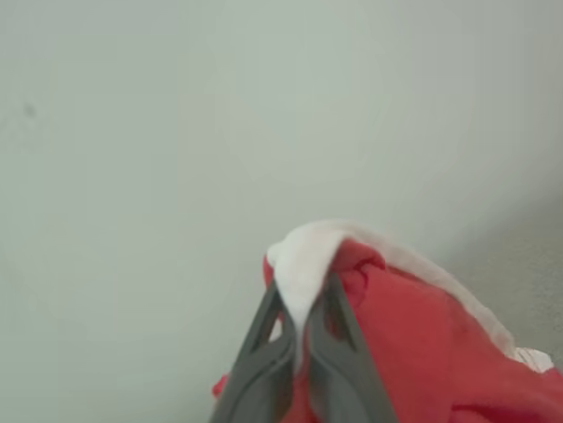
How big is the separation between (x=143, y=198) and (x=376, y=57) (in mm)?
288

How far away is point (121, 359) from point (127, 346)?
0.016m

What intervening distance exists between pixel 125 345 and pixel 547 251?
41.9cm

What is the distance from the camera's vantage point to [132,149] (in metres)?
0.428

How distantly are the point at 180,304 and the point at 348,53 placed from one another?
0.317 meters

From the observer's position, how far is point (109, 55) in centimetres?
40.7

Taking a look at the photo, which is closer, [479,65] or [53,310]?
[53,310]

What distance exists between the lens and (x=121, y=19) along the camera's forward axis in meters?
0.406

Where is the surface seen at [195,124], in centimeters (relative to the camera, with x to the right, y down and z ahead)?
(-8.1, -8.1, 44.7)

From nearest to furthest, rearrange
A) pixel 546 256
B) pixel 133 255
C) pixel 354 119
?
pixel 546 256 < pixel 133 255 < pixel 354 119

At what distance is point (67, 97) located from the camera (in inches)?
15.75

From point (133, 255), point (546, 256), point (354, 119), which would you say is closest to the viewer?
point (546, 256)

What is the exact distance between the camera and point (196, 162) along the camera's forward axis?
17.89 inches

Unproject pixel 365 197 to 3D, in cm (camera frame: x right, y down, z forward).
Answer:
(9.9, -1.6, 54.1)

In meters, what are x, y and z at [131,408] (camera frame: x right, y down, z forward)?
(-0.166, 0.216, 0.478)

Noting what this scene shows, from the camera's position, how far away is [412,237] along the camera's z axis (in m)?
0.579

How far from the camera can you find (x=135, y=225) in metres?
0.442

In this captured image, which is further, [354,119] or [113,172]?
[354,119]

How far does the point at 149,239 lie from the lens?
450mm

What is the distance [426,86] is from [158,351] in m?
0.427

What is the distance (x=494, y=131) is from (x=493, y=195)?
8.6cm

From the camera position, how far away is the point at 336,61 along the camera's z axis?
49.2cm

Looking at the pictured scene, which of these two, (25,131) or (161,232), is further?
(161,232)
